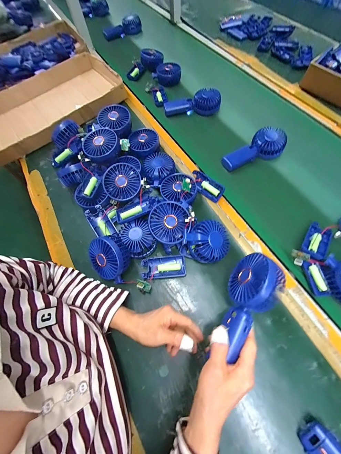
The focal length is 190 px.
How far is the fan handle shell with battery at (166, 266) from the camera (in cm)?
41.2
